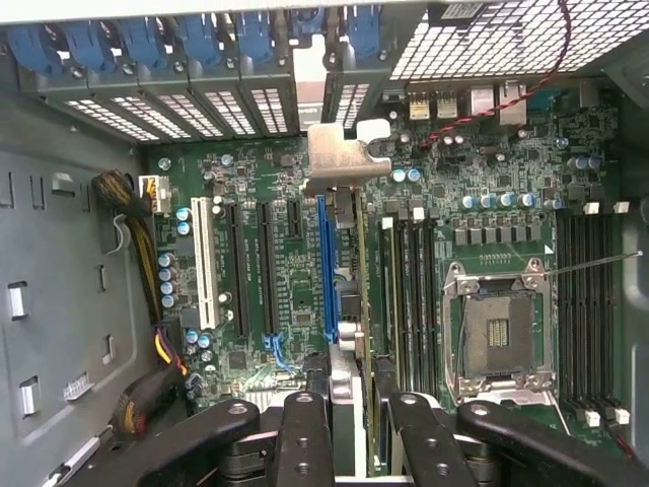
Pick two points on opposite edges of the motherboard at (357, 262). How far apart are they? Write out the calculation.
Real size ≈ 31.3 cm
Edge pixels: (160, 258), (616, 268)
Apparent size = √((616 - 160)² + (268 - 258)²) = 456 px
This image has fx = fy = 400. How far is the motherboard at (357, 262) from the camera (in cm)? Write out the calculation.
Distance from the camera = focal length × real size / apparent size = 400 × 31.3 / 456 = 27.5 cm
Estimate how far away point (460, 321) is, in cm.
27.5
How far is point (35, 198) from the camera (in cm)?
16.6
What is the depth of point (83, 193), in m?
0.200
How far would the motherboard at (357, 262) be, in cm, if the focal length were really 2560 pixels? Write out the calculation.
Distance from the camera = focal length × real size / apparent size = 2560 × 31.3 / 456 = 175.7 cm
